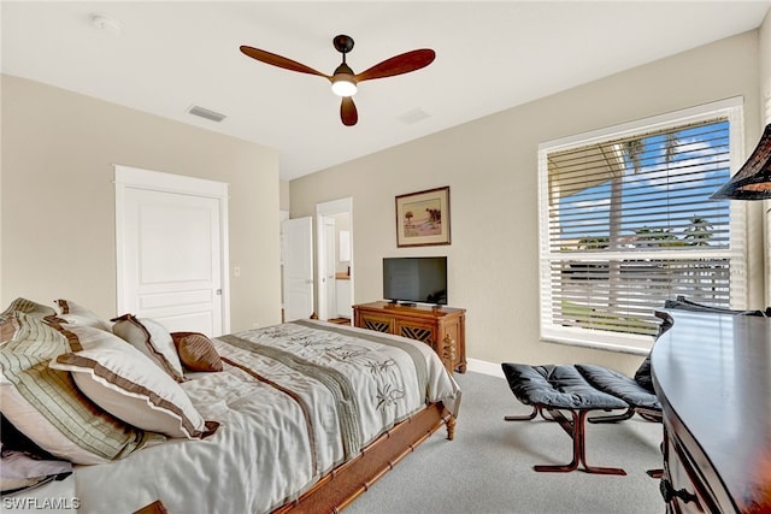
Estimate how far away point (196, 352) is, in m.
1.71
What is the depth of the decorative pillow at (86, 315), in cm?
165.9
